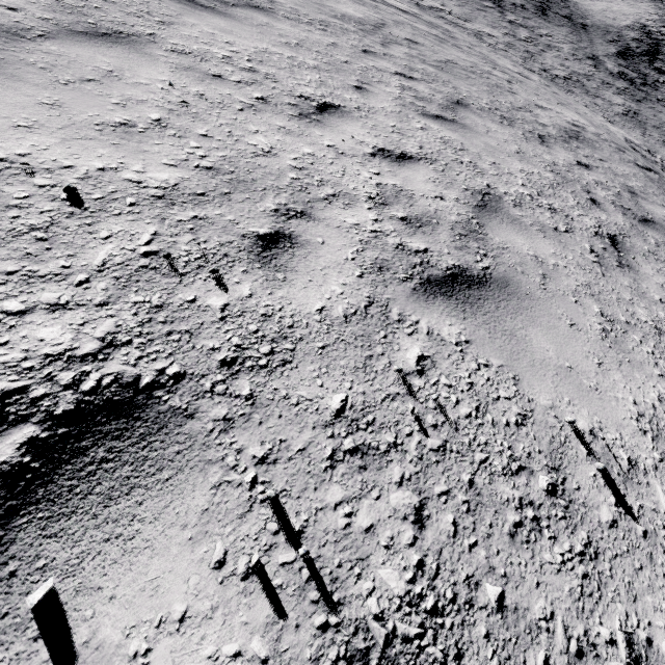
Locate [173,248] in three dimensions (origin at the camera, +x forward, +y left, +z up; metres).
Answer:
(1.71, 0.82, 0.43)

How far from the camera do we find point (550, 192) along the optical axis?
15.8ft

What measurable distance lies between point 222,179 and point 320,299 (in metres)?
1.21

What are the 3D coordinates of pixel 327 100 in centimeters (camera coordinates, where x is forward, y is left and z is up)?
(407, 6, 284)

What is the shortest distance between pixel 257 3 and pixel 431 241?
683 centimetres

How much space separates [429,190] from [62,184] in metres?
2.97

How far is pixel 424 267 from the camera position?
242 cm

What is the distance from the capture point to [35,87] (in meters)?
2.26

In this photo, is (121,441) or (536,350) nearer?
(121,441)

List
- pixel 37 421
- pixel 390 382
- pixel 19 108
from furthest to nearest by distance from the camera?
pixel 19 108 → pixel 390 382 → pixel 37 421

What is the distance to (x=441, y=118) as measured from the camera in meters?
5.26

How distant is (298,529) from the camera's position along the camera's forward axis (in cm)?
112

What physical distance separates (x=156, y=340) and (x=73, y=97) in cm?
226

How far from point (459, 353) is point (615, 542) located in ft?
3.64

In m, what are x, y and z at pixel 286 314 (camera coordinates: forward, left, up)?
(1.67, 0.23, 0.09)

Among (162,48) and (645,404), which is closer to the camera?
(645,404)

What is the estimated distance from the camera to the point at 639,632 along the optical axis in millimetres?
1328

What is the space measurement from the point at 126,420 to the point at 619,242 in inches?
234

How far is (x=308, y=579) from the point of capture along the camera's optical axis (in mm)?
1041

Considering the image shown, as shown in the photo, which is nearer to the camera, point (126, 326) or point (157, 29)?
point (126, 326)

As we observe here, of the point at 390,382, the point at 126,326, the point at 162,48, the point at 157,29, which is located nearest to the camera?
the point at 126,326

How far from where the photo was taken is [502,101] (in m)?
8.16

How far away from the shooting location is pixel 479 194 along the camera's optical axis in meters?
3.76
